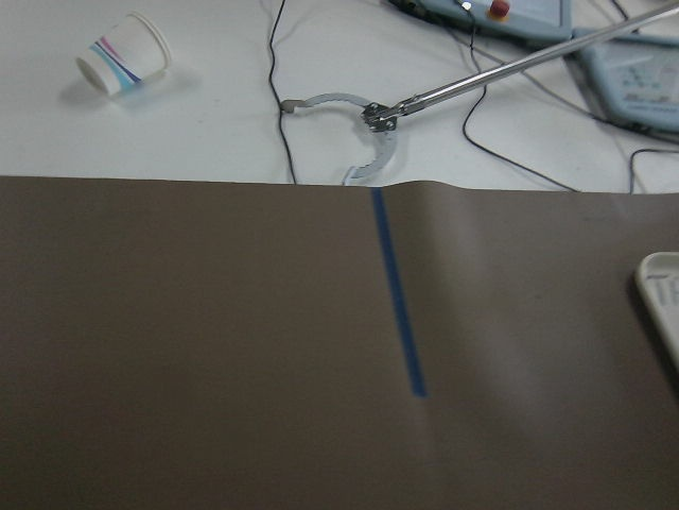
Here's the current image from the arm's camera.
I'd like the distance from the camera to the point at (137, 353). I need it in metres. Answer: 0.326 m
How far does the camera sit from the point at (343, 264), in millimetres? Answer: 399 mm
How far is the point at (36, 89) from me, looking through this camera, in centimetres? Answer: 50.2 cm
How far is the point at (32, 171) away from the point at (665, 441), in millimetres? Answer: 574 mm
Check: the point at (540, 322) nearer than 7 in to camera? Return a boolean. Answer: False
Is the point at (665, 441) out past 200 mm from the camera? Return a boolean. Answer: True
